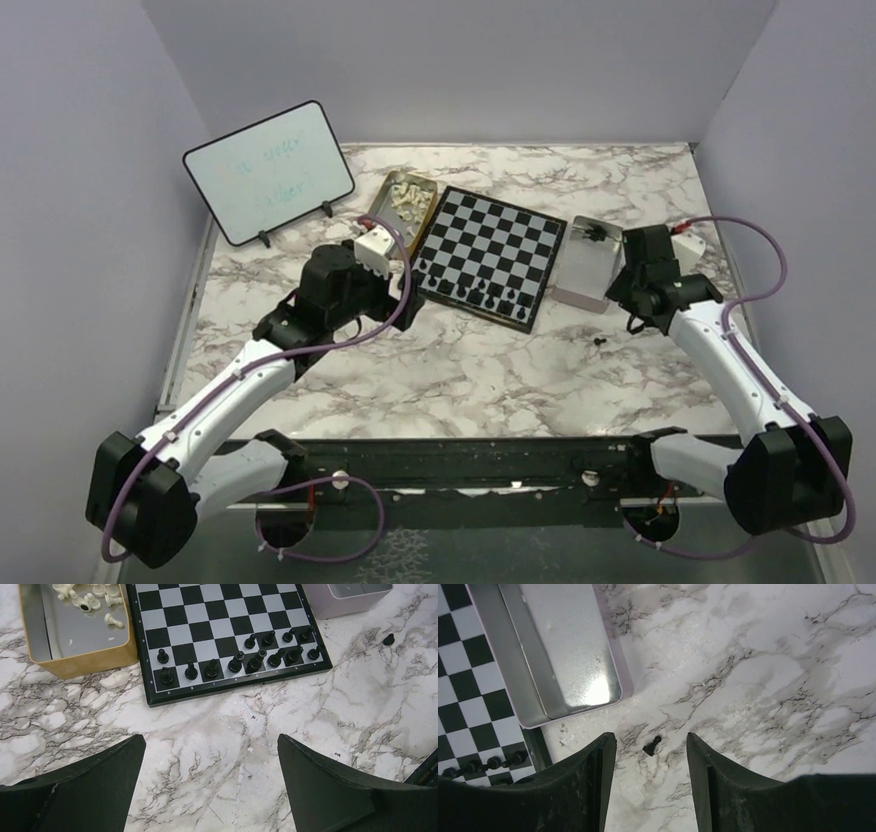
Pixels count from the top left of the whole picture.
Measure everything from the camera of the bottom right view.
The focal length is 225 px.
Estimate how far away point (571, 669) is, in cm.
26.0
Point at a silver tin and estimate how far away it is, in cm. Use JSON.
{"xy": [567, 661], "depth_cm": 25.9}
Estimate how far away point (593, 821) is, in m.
0.099
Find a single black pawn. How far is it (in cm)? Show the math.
Pixel: (652, 746)
Edge pixels: (646, 753), (661, 737)
Apparent span = sqrt((661 - 646)**2 + (753 - 737)**2) = 22 px
Physical span ~ 2.7 cm
Distance = focal length * physical span / apparent span = 225 * 2.7 / 22 = 27.6 cm
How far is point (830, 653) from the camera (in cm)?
23.6
